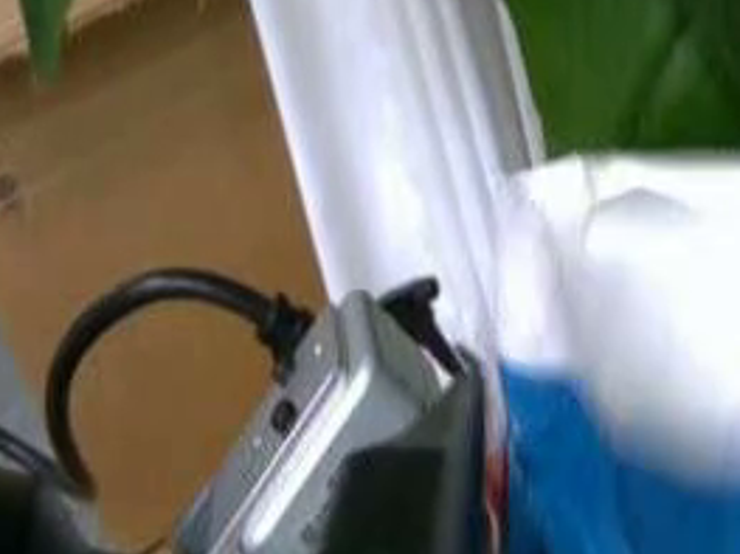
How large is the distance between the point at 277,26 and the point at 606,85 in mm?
490

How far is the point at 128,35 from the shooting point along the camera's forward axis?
85.1 centimetres

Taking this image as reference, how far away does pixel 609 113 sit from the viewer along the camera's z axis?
0.893 ft

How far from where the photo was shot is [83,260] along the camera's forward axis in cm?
88.9

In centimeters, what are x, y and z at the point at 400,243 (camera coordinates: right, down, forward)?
(2.9, -2.0, 77.8)

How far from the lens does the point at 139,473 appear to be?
96.4cm

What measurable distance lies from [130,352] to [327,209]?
0.261 metres

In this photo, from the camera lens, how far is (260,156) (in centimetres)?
92.4

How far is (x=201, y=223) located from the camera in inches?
36.23

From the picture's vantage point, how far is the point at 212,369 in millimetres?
965

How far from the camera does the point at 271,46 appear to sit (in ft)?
2.412

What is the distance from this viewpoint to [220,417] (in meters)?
0.981

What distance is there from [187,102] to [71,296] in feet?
0.560

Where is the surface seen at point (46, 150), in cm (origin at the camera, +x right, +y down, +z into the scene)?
(-26.7, -7.6, 85.5)

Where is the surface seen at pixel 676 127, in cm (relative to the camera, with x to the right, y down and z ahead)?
(8.9, -3.3, 26.0)
